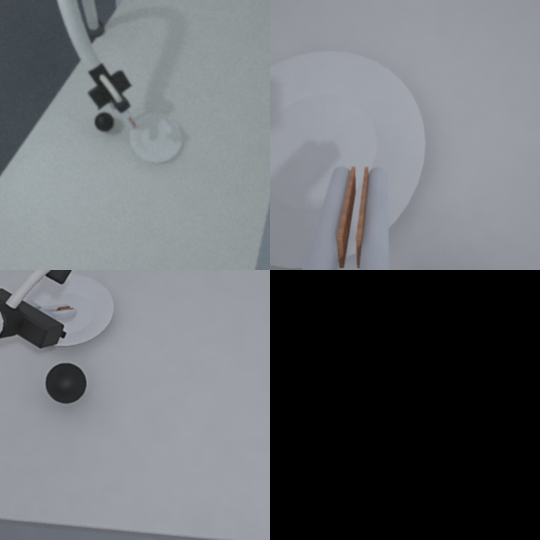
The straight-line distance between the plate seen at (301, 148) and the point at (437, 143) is 11 cm.
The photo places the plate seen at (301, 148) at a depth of 21 cm.
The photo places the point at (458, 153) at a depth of 21 cm.
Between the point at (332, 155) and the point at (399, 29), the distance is 15 cm.
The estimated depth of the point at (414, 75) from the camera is 24 cm.
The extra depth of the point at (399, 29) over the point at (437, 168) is 6 cm.
